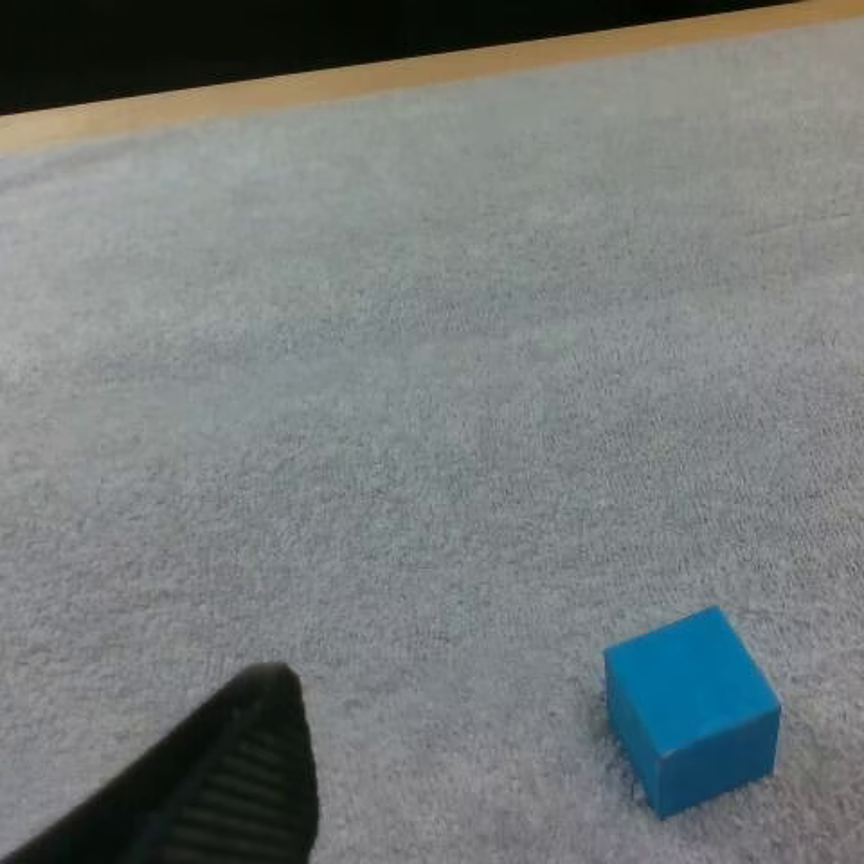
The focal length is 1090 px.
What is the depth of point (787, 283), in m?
0.377
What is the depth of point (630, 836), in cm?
24.2
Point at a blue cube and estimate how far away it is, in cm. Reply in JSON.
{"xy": [693, 711], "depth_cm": 22.8}
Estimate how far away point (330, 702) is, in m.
0.272
